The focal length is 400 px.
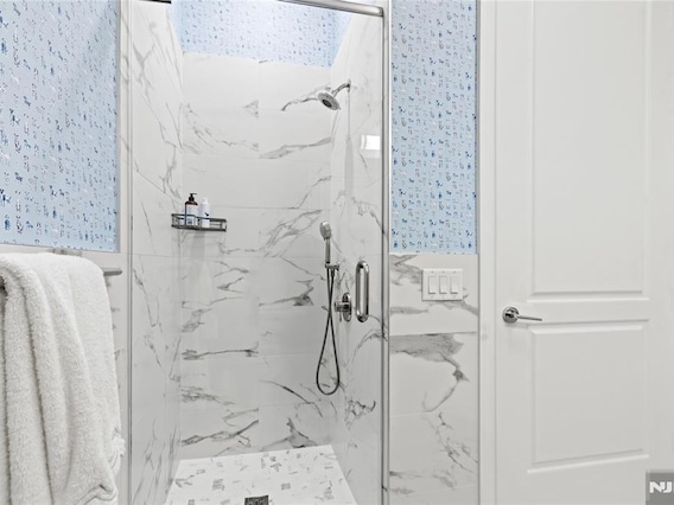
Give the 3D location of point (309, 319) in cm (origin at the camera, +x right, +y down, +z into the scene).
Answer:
(-15, 37, 223)

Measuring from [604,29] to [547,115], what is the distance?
422mm

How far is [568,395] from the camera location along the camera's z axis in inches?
57.2

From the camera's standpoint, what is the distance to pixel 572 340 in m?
1.45

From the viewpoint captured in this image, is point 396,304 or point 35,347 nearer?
point 35,347

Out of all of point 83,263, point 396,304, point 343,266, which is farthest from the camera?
point 343,266

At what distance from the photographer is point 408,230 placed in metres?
1.36

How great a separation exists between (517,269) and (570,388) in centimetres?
48

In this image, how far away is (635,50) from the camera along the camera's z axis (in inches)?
60.2

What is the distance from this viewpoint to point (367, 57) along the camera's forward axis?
1572mm

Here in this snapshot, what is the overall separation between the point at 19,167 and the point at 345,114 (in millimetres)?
1429

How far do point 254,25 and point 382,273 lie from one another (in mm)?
1718

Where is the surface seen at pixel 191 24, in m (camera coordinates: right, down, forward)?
(-0.79, -1.24, 2.19)

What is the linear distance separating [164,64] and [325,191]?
0.97m

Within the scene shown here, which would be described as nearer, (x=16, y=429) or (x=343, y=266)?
(x=16, y=429)

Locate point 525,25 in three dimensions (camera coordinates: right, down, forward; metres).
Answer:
(0.67, -0.81, 1.43)

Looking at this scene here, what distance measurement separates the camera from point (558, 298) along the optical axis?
1.44 m

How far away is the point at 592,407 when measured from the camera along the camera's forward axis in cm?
147

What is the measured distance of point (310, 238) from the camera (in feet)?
7.29

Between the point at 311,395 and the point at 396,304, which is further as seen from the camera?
the point at 311,395

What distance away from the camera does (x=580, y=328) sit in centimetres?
146

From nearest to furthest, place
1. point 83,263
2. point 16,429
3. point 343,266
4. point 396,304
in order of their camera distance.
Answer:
point 16,429
point 83,263
point 396,304
point 343,266

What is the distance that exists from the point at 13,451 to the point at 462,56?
155cm
